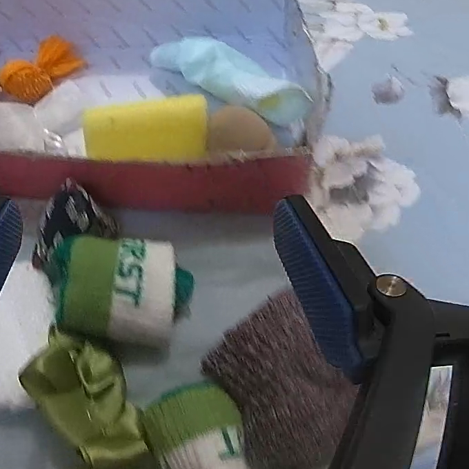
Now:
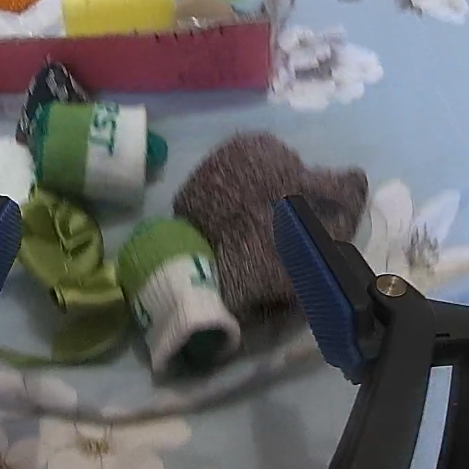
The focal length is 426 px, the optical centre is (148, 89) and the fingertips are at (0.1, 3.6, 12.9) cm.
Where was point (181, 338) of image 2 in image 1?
out of view
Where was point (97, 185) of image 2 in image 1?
[122, 331]
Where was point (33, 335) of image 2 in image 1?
out of view
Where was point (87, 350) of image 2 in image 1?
out of view
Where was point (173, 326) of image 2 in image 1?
out of view
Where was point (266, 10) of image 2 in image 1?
[307, 138]
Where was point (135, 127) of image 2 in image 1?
[162, 268]
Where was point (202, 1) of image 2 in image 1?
[236, 117]
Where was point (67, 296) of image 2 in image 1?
[92, 453]
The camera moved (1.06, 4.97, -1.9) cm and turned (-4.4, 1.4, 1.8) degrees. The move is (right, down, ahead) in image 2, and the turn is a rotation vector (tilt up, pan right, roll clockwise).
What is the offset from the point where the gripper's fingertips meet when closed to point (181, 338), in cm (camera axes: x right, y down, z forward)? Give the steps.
In image 1: out of view, so can't triangulate
Depth ≈ 11.9 cm
Right of the camera ≈ 1.0 cm
Down from the camera ≈ 7.9 cm
From the fingertips = (right, down, depth) - fingertips = (1.0, 7.9, 11.9) - (0.1, 3.6, 12.9) = (0.9, 4.3, -1.0) cm
Would closing now pinch that exact spot? no
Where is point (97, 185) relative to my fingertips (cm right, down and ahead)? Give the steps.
In image 1: (122, 331)
Lens distortion: too large to triangulate
Depth ≈ 19.0 cm
Right of the camera = (x - centre x) * depth / focal length = (97 - 148) * 19.0 / 426 = -2.3 cm
Down from the camera = (y - centre y) * depth / focal length = (185 - 89) * 19.0 / 426 = 4.3 cm
From the fingertips = (right, down, depth) - fingertips = (-2.3, 4.3, 19.0) - (0.1, 3.6, 12.9) = (-2.4, 0.7, 6.1) cm
Would closing now pinch that exact spot? no
